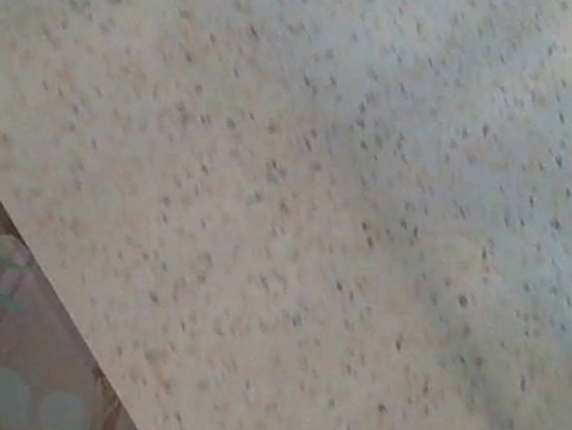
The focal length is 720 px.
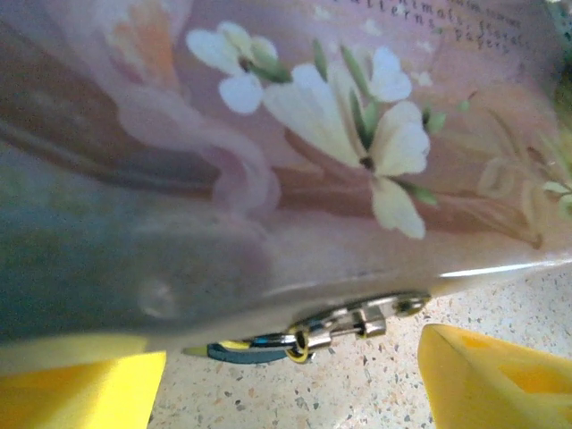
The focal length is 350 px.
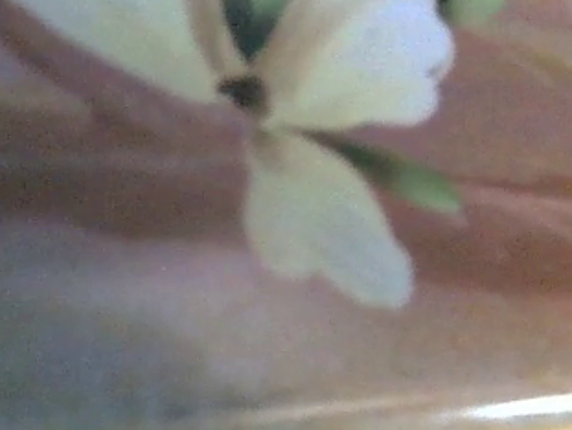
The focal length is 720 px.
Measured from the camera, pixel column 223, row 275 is 0.033 metres away.
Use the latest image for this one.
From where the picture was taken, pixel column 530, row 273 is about 0.037 metres away.
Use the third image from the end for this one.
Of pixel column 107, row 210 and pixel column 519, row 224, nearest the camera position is pixel column 107, row 210.
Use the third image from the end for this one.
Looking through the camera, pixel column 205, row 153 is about 0.205 metres away.
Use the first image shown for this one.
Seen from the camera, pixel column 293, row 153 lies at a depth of 0.218 metres.
